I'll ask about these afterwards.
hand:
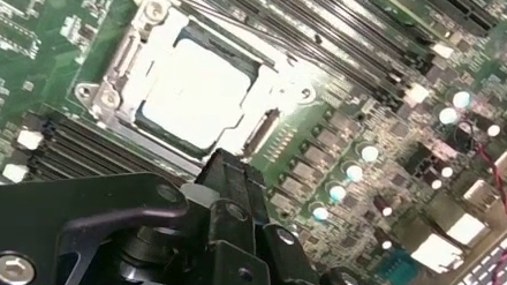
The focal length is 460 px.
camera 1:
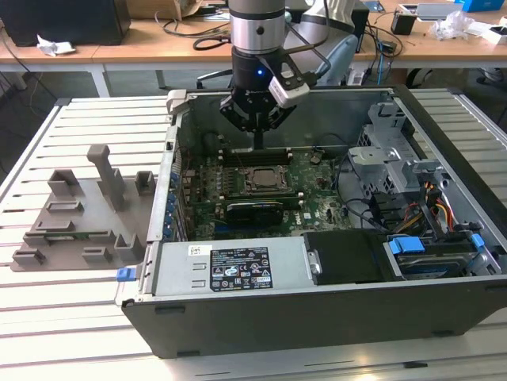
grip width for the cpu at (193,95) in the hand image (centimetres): 4.6
